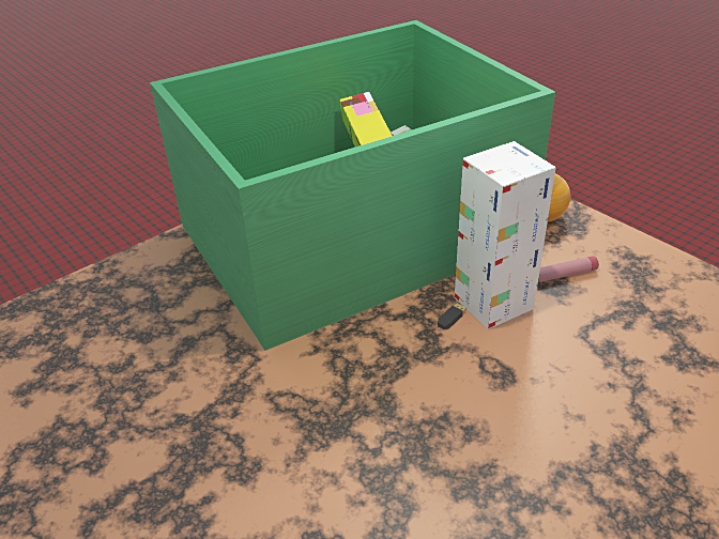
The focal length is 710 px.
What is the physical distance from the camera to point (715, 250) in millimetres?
2009

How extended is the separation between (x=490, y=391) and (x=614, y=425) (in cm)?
12.9

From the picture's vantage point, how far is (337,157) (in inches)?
28.79

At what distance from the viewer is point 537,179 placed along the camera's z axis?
0.739 meters

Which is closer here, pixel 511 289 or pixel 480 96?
pixel 511 289

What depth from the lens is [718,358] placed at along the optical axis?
31.14 inches

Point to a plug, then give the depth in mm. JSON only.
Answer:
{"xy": [450, 317], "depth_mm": 846}

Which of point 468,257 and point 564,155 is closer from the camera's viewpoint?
point 468,257

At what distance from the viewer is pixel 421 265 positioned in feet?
2.895

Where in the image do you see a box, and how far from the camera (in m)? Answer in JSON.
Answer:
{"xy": [502, 231], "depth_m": 0.756}

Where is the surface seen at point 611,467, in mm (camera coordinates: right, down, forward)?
(243, 191, 684)

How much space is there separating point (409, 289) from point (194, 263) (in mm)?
296

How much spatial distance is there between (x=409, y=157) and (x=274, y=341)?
10.28 inches

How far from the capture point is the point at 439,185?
0.824m

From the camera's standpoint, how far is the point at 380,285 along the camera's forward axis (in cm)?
86.4

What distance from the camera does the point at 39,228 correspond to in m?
2.217

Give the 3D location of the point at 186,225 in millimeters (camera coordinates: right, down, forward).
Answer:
(-243, -63, 1003)

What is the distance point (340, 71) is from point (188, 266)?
350 millimetres

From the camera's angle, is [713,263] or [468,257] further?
[713,263]

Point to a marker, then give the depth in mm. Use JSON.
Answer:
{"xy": [568, 268], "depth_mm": 902}
